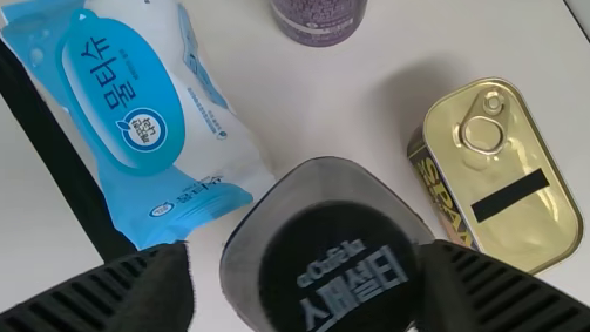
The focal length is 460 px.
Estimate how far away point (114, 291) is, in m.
0.095
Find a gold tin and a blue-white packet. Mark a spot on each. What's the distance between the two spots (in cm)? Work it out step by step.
Gold tin: pixel (481, 160), depth ~ 23.5 cm
Blue-white packet: pixel (112, 48), depth ~ 21.5 cm
Difference in the image plane ~ 18.6 cm
Depth difference = 23.5 - 21.5 = 2.0 cm
Total distance = sqrt(difference in the image plane**2 + depth difference**2) = sqrt(18.6**2 + 2.0**2) = 18.7 cm
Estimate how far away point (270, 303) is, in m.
0.104
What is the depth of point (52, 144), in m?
0.268
